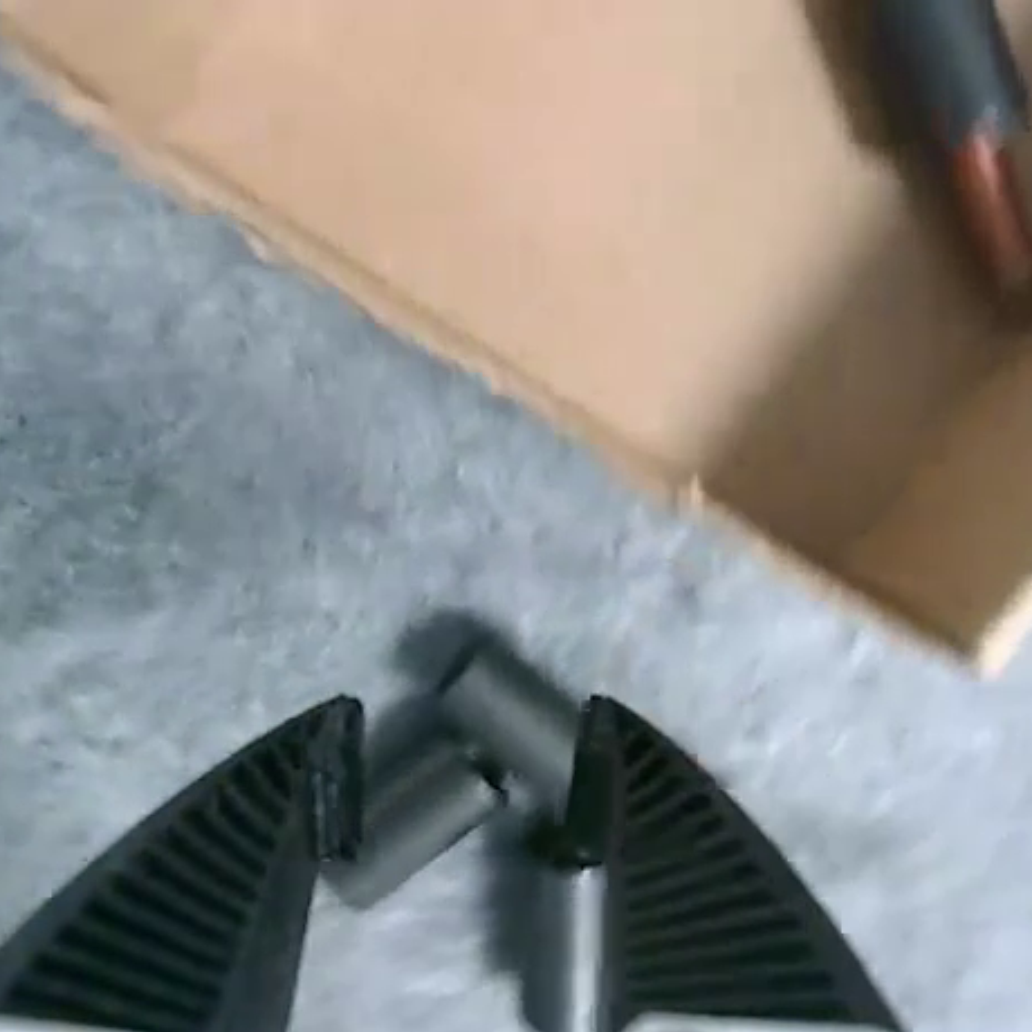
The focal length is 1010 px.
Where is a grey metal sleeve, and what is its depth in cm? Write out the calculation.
Pixel: (434, 797)
Edge pixels: (376, 785), (432, 858)
Apparent span = √((432 − 376)² + (858 − 785)²) = 92 px
Real span ≈ 1.6 cm
Distance from the camera = focal length × real span ÷ apparent span = 1010 × 1.6 ÷ 92 = 17.6 cm
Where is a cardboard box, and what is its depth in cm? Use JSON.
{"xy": [631, 207], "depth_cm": 16.9}
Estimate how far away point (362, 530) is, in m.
0.181
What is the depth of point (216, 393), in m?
0.180
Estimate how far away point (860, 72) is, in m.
0.164
